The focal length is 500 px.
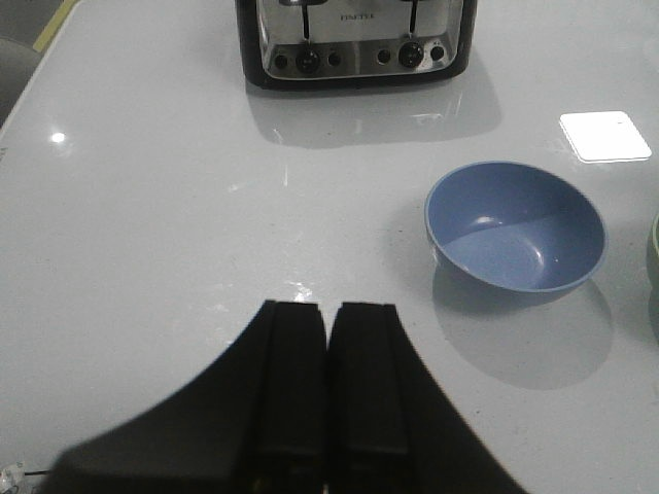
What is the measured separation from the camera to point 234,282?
426 millimetres

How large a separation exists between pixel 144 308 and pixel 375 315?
34.6 centimetres

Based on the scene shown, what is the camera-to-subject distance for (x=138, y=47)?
2.254 feet

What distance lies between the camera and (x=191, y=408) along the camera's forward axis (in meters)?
0.07

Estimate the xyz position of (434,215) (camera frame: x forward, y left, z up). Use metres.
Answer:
(0.416, -0.085, 0.007)

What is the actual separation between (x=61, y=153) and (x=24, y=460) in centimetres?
32.3

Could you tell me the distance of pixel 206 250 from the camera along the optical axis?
45.1 cm

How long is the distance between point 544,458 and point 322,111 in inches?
15.96

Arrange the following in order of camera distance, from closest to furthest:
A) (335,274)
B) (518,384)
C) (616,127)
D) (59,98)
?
1. (518,384)
2. (335,274)
3. (616,127)
4. (59,98)

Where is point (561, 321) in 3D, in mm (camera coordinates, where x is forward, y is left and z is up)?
(396, -180, -76)

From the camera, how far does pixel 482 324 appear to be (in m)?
0.40

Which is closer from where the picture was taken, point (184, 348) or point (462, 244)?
point (184, 348)

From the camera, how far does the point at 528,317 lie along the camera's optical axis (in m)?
0.40

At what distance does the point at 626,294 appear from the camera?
1.342 feet

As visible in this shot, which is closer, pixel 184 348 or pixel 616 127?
pixel 184 348

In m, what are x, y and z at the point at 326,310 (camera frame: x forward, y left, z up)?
(0.407, 0.003, -0.070)

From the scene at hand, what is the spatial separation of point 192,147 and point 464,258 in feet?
1.01

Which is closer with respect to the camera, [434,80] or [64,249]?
[64,249]

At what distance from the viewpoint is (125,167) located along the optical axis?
528mm

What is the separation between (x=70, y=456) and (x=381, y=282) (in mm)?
369

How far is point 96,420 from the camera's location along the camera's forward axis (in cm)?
35.4

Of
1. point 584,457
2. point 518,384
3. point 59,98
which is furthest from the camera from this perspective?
point 59,98

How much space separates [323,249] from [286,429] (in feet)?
1.22
